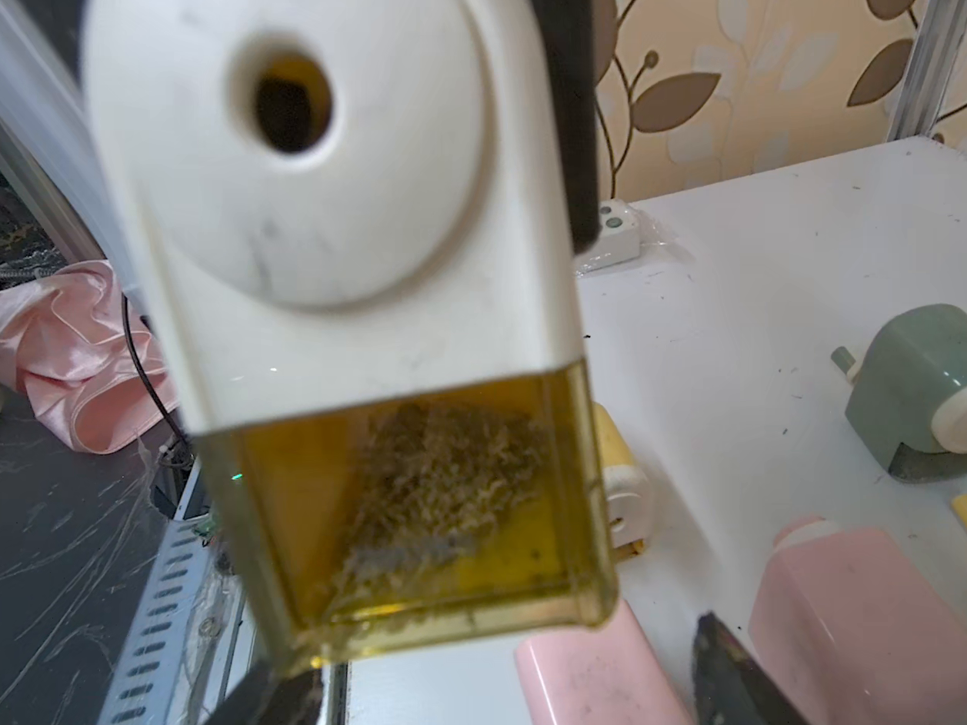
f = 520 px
- tool-frame move to the pink sharpener at (614, 723): 36 millimetres right / 99 millimetres down / 47 millimetres forward
